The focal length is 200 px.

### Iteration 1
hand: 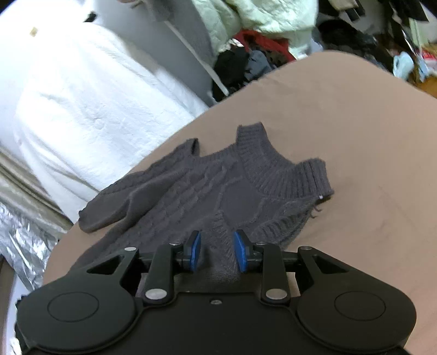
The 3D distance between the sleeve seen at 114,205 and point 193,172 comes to 243 mm.
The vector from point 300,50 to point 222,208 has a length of 814 mm.

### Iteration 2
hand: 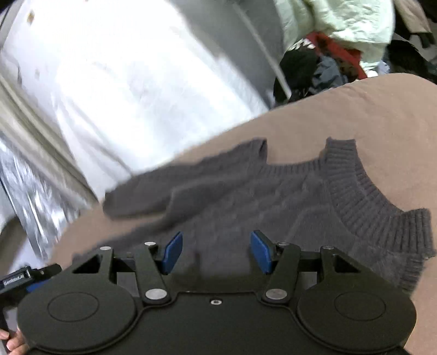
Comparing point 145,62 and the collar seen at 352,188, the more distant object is point 145,62.
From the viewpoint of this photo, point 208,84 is 574 mm away.
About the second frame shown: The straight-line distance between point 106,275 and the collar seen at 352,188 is 230 mm.

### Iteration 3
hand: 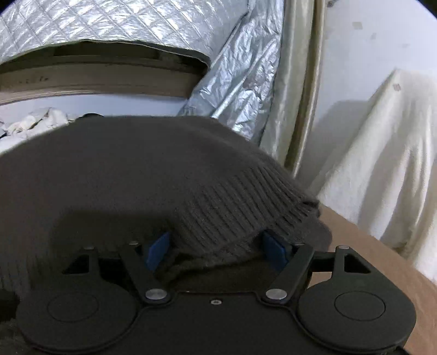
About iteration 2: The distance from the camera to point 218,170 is 360 mm.
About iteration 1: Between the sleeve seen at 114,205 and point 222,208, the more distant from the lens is the sleeve seen at 114,205.
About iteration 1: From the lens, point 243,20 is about 594 mm away.
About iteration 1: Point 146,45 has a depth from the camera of 617 mm.
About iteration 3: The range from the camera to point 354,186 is 589 mm.
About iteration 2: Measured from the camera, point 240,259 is 216 mm away.
